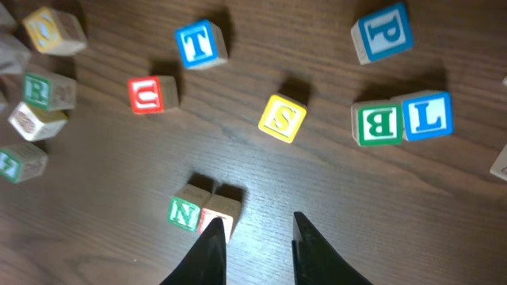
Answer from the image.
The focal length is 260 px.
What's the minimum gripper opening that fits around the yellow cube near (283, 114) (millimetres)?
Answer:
30
